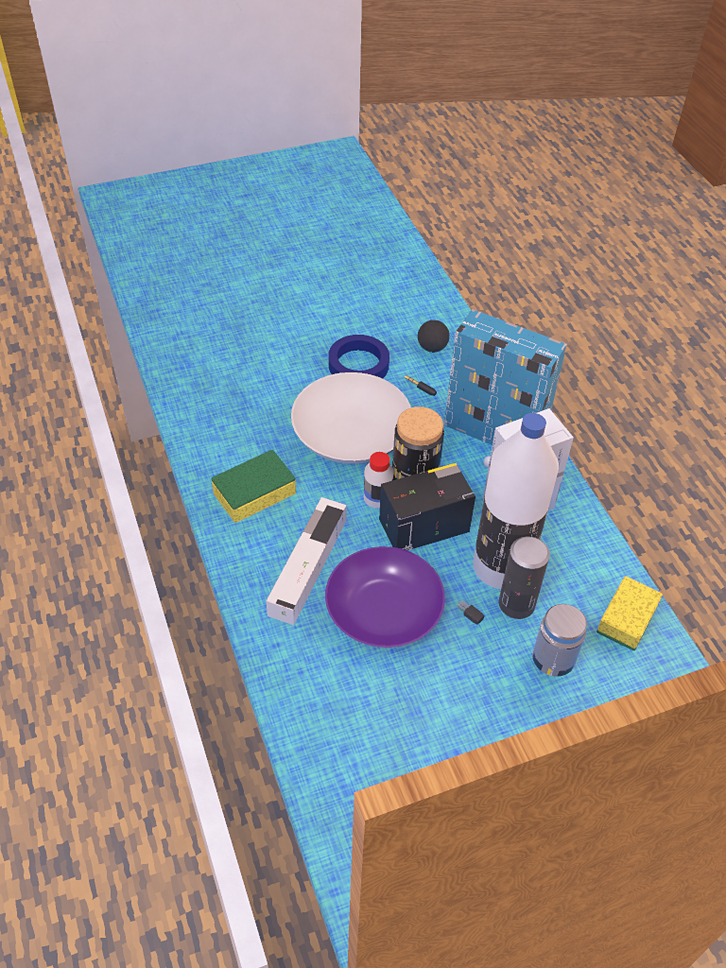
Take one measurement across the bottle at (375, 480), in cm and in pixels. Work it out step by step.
True span: about 4.1 cm
Edge pixels: (364, 480), (391, 480)
Span in the image = 391 - 364 = 27 px
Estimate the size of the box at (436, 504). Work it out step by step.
True span: about 15.0 cm
Edge pixels: (380, 521), (473, 494)
Span in the image = sqrt((473 - 380)^2 + (521 - 494)^2) = 97 px
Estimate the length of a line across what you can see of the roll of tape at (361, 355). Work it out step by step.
True span: about 10.4 cm
Edge pixels: (329, 352), (388, 358)
Span in the image = sqrt((388 - 329)^2 + (358 - 352)^2) = 59 px
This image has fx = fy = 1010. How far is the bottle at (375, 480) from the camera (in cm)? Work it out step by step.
Distance = focal length * true span / span in the image = 1010 * 4.1 / 27 = 153.4 cm
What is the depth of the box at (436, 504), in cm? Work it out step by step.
Distance = focal length * true span / span in the image = 1010 * 15.0 / 97 = 156.2 cm
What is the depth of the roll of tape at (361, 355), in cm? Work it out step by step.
Distance = focal length * true span / span in the image = 1010 * 10.4 / 59 = 178.0 cm
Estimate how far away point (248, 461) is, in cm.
156.6
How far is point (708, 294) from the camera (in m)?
3.13
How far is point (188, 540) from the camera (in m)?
2.48
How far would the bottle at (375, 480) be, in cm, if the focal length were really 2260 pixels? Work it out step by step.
Distance = focal length * true span / span in the image = 2260 * 4.1 / 27 = 343.2 cm
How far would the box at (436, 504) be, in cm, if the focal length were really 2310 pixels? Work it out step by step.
Distance = focal length * true span / span in the image = 2310 * 15.0 / 97 = 357.2 cm
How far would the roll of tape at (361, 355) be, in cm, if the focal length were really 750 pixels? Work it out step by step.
Distance = focal length * true span / span in the image = 750 * 10.4 / 59 = 132.2 cm
